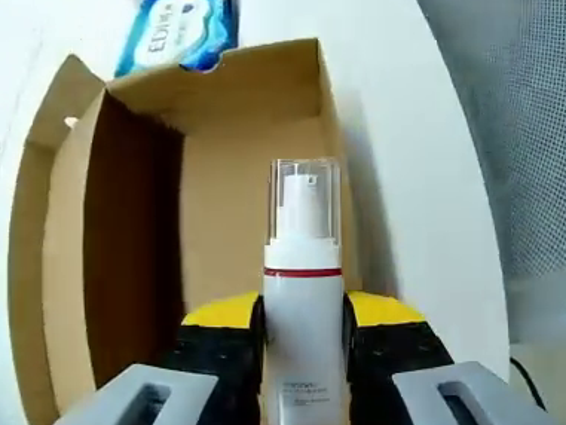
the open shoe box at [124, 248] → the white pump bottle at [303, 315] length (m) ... 0.15
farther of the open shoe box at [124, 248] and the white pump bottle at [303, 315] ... open shoe box
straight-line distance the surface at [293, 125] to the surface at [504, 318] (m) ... 0.24
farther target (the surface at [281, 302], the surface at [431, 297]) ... surface at [431, 297]
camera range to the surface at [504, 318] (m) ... 0.20
